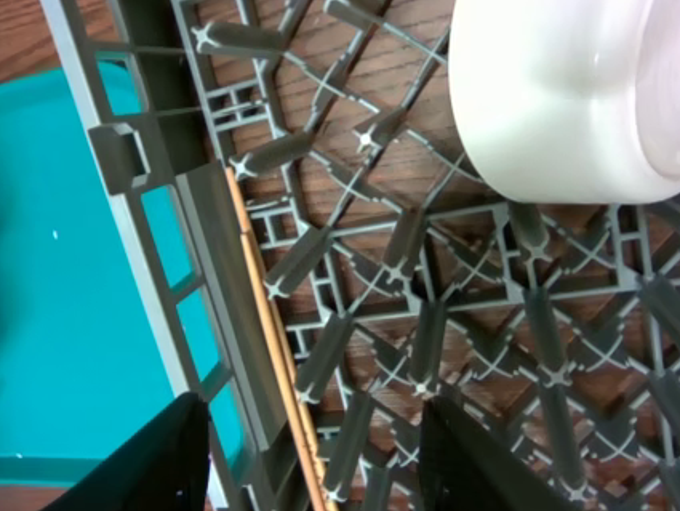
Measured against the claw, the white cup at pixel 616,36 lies right.
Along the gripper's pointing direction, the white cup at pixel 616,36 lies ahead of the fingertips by 6.8 centimetres.
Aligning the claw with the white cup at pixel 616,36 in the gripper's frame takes 7.7 centimetres right and 6.2 centimetres up.
